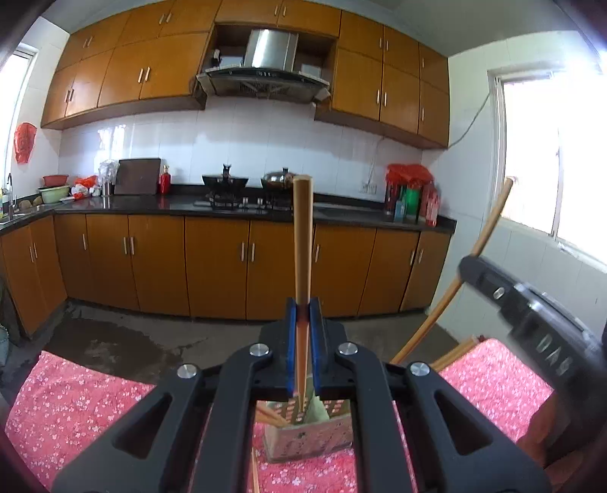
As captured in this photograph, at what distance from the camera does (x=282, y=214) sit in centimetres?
132.8

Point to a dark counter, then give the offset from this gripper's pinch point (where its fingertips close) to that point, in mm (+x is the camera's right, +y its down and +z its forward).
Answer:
(152,207), offset (-887, -274, 1031)

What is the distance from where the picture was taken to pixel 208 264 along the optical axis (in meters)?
1.298

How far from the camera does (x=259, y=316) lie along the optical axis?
4.890ft

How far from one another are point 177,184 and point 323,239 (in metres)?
1.224

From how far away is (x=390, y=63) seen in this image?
1298 millimetres

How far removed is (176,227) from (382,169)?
5.692ft

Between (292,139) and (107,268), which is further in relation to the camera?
(292,139)

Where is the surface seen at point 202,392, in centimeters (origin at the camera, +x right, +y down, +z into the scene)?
(-3.3, 4.7, 6.0)

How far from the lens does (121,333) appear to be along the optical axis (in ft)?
3.601

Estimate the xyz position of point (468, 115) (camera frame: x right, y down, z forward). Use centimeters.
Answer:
(137.3, -109.5, 132.1)

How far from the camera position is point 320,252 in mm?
1431

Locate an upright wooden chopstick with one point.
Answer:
(302, 235)

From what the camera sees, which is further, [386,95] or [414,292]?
[414,292]

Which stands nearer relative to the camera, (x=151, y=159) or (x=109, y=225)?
(x=109, y=225)

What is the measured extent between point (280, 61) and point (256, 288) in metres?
1.555

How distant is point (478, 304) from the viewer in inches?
51.90

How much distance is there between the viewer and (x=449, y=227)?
163.2cm

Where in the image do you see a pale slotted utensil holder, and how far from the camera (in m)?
(334, 432), 0.212 m

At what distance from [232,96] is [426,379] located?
1990 mm

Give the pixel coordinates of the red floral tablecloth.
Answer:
(84, 398)
